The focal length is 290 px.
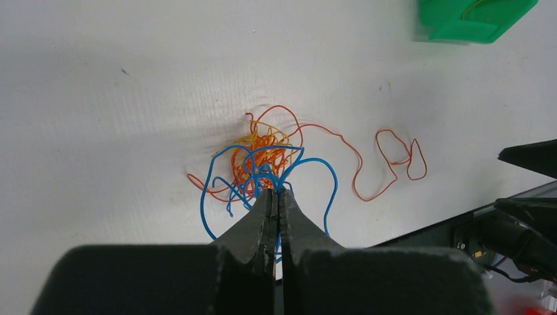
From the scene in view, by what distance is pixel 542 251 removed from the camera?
44.1cm

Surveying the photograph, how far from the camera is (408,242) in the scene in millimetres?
469

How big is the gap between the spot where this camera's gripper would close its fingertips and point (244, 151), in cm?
18.5

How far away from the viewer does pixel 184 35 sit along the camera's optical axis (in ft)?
0.923

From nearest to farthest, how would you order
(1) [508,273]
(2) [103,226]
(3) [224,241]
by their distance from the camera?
(3) [224,241]
(2) [103,226]
(1) [508,273]

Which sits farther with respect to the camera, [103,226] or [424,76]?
[424,76]

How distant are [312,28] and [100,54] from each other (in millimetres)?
224

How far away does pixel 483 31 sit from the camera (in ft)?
1.255

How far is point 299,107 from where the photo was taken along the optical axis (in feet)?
1.134

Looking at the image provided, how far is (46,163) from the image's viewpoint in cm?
25.3

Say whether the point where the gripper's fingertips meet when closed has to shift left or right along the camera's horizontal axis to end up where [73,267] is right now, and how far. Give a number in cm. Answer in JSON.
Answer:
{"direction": "left", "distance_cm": 2.3}

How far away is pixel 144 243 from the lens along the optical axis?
12.01 inches

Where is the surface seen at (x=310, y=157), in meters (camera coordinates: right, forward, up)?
(0.036, 0.364, 0.003)

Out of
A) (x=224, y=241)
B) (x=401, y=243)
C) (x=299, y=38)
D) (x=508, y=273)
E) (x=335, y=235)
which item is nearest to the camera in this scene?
(x=224, y=241)

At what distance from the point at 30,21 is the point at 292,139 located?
0.877ft

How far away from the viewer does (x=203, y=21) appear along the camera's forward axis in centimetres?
28.6

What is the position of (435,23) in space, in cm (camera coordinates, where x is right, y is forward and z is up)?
(20.4, 37.2, 18.2)

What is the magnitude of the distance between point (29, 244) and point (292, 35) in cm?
34.0

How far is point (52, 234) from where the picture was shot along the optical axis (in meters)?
0.266

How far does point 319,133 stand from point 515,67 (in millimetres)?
402

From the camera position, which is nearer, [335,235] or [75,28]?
[75,28]

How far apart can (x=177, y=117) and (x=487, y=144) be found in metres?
0.518

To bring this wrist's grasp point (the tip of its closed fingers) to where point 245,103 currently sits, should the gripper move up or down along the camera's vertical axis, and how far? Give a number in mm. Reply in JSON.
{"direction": "up", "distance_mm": 82}

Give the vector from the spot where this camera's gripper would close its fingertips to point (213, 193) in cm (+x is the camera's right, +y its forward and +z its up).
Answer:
(-7.7, 17.4, -2.0)

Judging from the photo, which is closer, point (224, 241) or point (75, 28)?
point (224, 241)

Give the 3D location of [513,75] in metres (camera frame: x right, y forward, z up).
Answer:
(0.405, 0.488, 0.148)

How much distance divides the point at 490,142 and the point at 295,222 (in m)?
0.550
